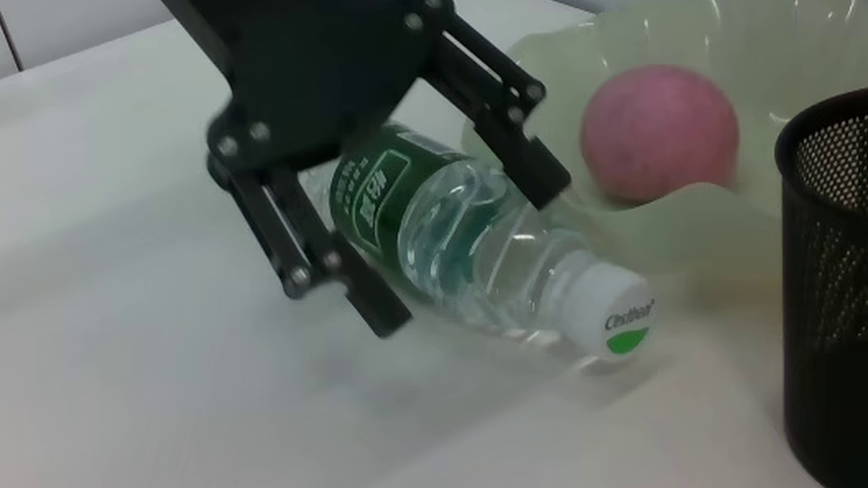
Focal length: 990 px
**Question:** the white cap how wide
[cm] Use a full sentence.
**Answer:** The real-world width of the white cap is close to 3.2 centimetres.

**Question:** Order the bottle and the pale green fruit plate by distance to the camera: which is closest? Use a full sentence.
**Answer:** Looking at the bottle and the pale green fruit plate, what sits nearer the lens is the bottle.

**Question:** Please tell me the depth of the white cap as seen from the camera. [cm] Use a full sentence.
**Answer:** In this image, the depth of the white cap is roughly 33.8 centimetres.

